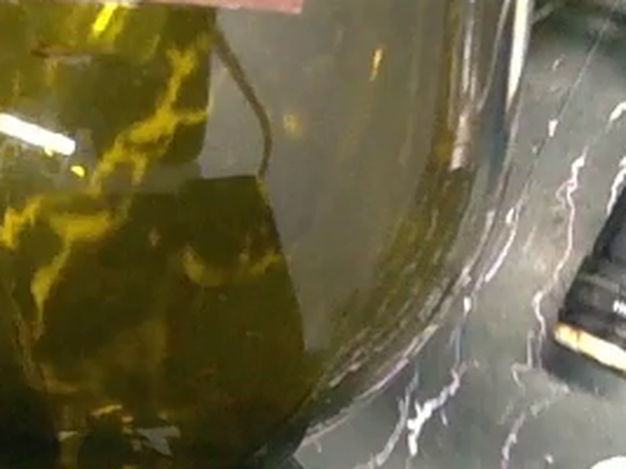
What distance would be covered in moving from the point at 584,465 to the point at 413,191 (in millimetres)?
248

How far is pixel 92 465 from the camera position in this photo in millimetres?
88

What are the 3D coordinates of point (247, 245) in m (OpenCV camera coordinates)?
(-0.005, 0.001, 0.078)

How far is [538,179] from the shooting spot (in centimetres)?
32.5

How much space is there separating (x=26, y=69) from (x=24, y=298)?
1.8 cm

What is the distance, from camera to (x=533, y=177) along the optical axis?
1.069ft

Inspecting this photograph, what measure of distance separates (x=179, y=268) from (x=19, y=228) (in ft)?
0.041

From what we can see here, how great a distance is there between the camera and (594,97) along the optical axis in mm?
325

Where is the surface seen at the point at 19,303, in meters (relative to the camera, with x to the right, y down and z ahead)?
(-0.023, 0.005, 0.078)

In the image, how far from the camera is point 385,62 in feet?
0.257

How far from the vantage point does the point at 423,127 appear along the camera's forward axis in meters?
0.083

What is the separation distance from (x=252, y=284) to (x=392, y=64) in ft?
0.064

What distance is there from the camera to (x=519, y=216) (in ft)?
1.066

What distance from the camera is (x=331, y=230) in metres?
0.080

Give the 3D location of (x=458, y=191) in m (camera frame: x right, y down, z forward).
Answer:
(0.012, -0.004, 0.092)

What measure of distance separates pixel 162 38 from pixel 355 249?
0.076ft

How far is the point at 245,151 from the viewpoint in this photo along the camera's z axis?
0.074 m
